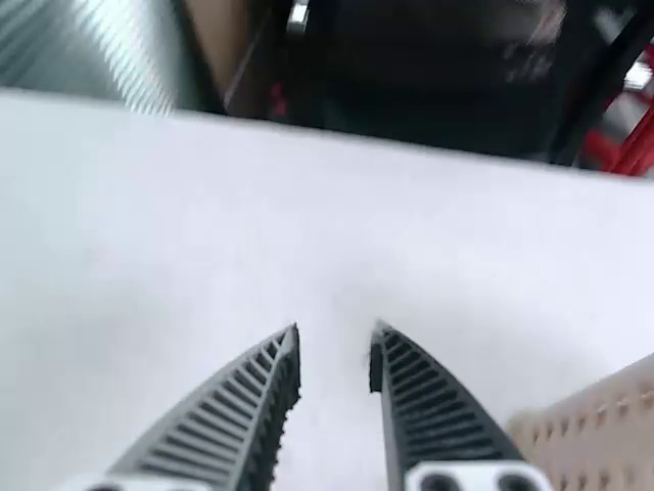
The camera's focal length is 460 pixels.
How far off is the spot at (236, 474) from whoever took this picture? 8.1 centimeters
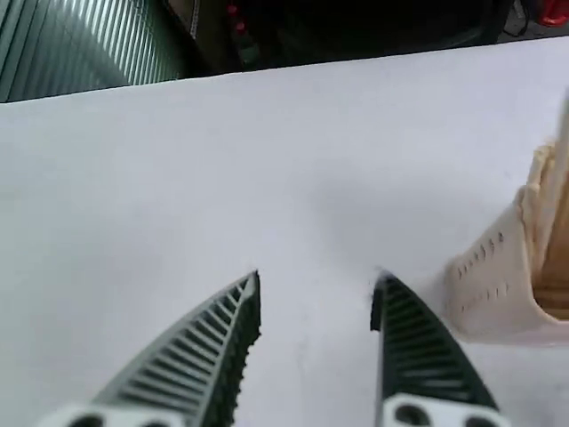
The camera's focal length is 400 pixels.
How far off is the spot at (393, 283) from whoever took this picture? 12.4 centimeters
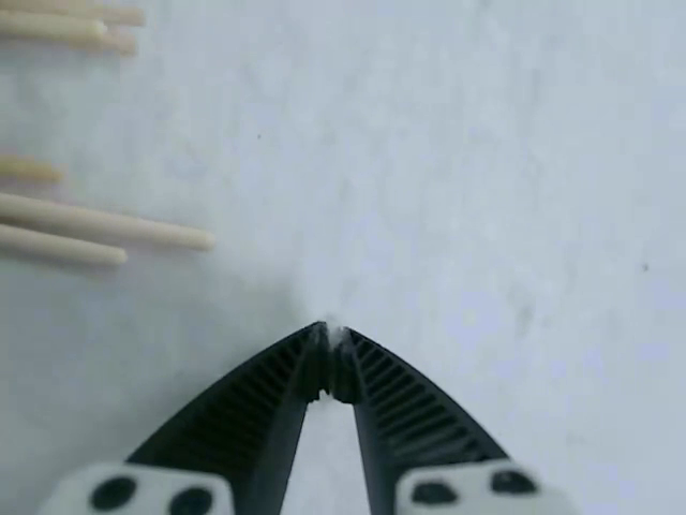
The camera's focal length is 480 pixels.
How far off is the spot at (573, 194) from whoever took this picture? 18.1 centimeters
